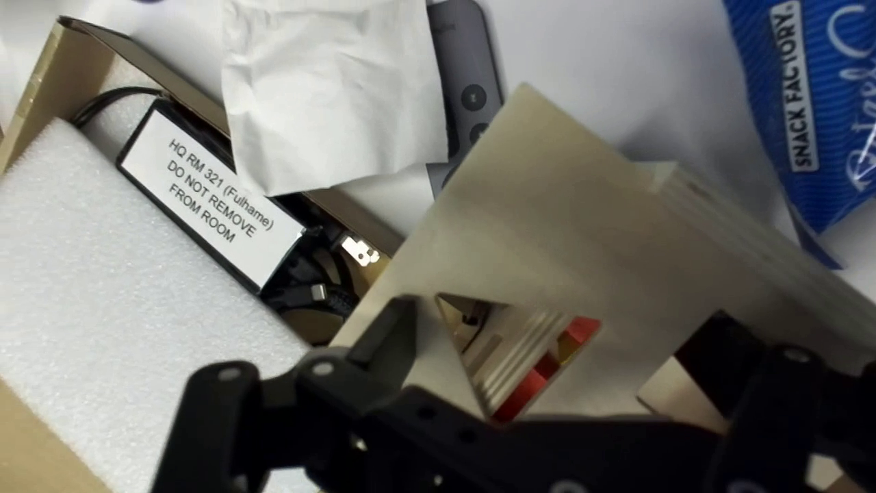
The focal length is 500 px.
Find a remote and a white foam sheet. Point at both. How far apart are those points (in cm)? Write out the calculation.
Remote: pixel (457, 22), depth ≈ 25.1 cm
White foam sheet: pixel (126, 310), depth ≈ 25.7 cm
Gap in the image plane ≈ 22.3 cm
Depth gap = 25.7 - 25.1 = 0.6 cm
Total distance = sqrt(gap in the image plane^2 + depth gap^2) = sqrt(22.3^2 + 0.6^2) = 22.3 cm
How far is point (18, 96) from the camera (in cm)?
30.4
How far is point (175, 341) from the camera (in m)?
0.255
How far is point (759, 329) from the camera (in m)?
0.136
